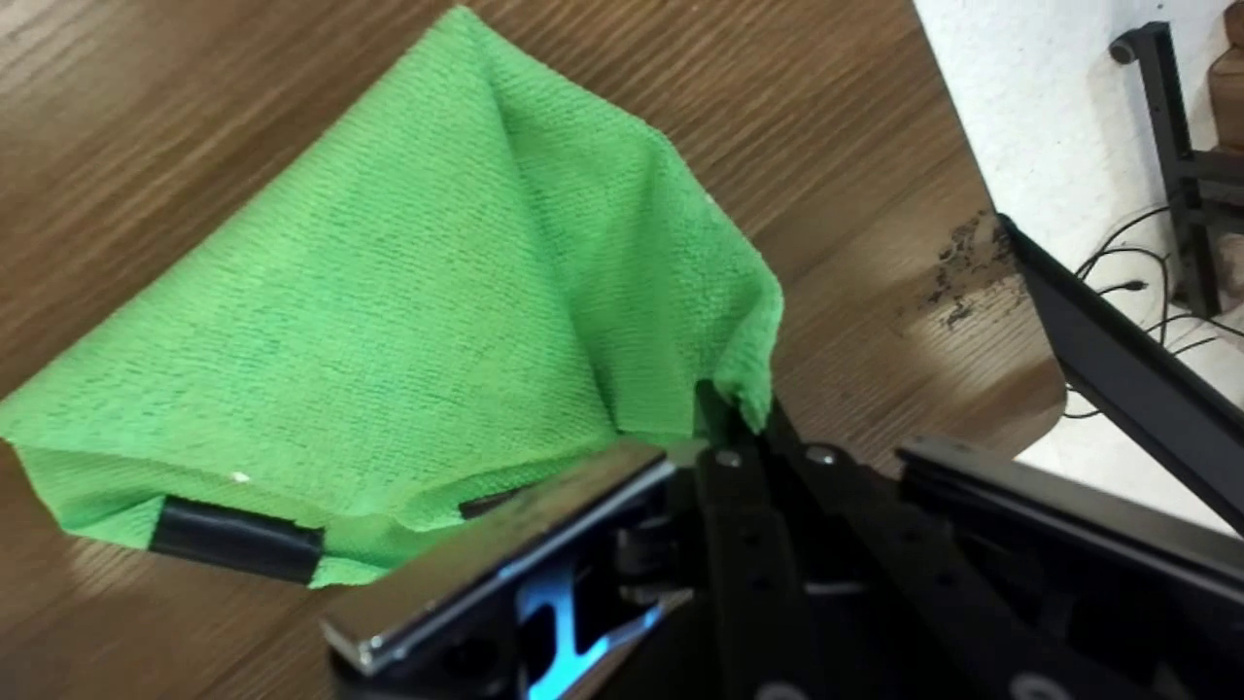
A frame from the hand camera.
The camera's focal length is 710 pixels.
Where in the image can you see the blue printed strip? I don't see the blue printed strip anywhere in the frame.
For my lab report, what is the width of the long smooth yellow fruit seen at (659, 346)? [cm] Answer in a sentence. I'd need a view that shows the long smooth yellow fruit, and this one doesn't.
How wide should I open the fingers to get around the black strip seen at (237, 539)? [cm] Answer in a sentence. The physical width of the black strip seen at (237, 539) comes out to 2.0 centimeters.
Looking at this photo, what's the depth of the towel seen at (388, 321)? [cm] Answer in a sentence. The camera's distance to the towel seen at (388, 321) comes out to 21.1 centimeters.
